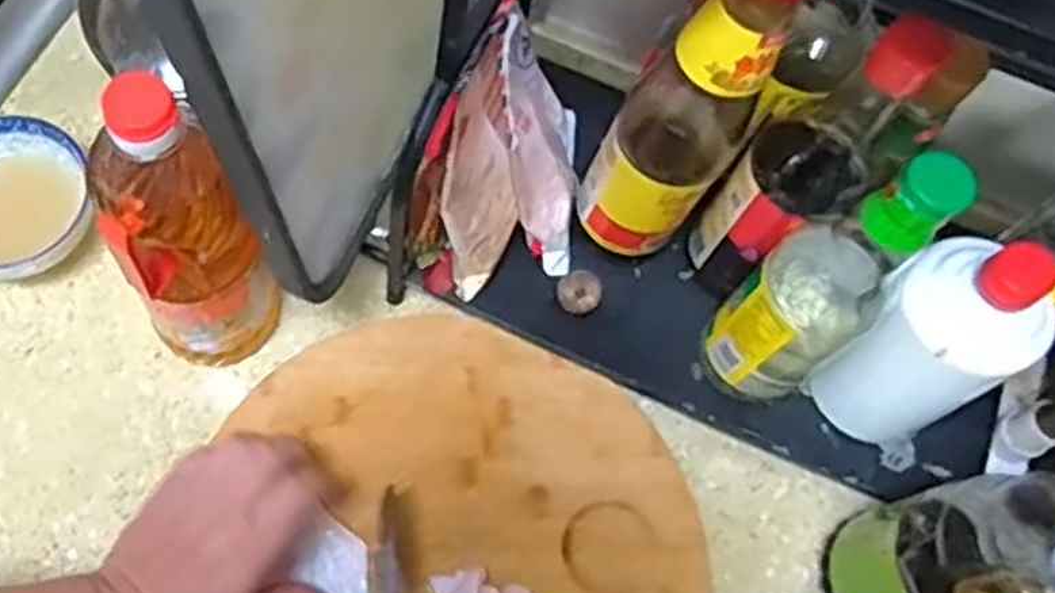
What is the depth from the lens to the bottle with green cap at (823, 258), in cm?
51.8
